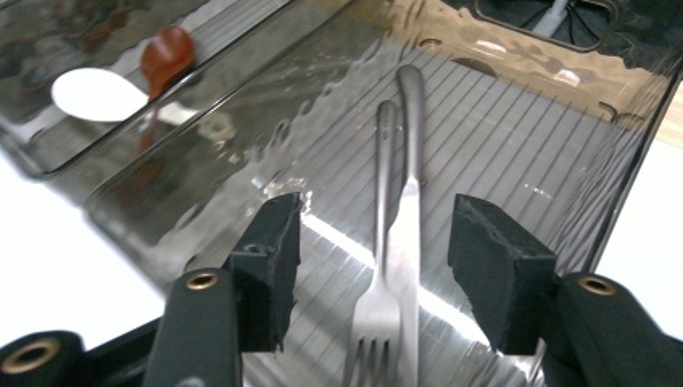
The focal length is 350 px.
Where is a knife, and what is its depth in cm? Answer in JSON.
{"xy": [409, 121], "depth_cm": 23.5}
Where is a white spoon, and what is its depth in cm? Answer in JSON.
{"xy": [94, 94], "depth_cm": 25.3}
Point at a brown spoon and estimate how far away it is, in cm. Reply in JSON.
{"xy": [168, 50], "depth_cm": 27.3}
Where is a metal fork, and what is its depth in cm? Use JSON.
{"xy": [379, 273], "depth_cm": 18.4}
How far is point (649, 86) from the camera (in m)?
0.19
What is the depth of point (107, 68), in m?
0.29
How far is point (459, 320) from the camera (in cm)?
17.0
